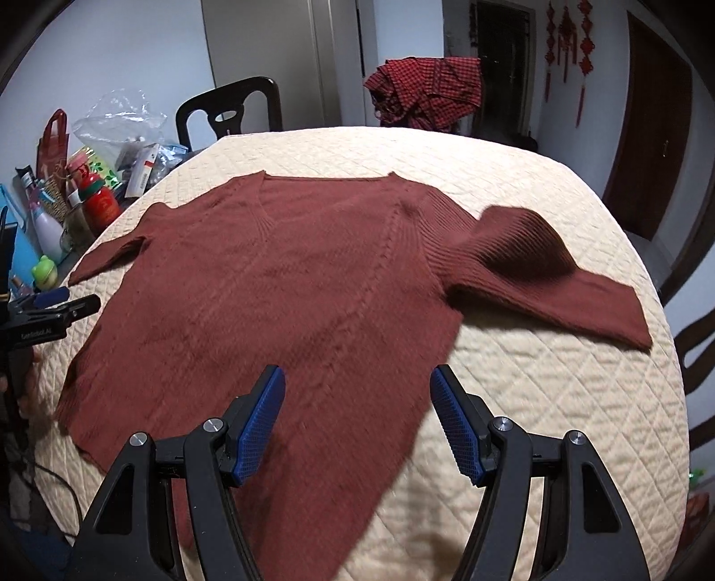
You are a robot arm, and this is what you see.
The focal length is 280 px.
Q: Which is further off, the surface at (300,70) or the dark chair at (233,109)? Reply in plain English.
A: The surface at (300,70) is the more distant one.
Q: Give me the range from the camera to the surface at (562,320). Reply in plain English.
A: Estimated at 164mm.
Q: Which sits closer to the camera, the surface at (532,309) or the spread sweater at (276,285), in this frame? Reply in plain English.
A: Closer: the surface at (532,309)
